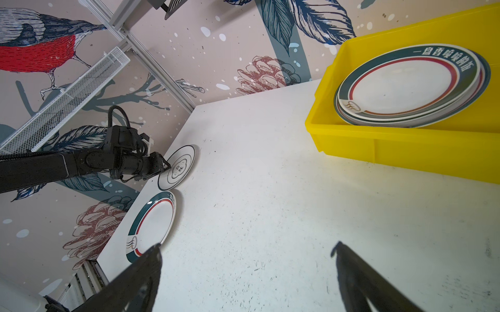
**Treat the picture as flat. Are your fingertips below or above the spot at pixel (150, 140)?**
below

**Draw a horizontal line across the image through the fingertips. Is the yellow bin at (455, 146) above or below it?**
above

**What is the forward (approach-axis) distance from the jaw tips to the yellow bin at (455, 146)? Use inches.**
4.6

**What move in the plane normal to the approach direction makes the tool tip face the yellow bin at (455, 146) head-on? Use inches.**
9.3 right and 0.2 up

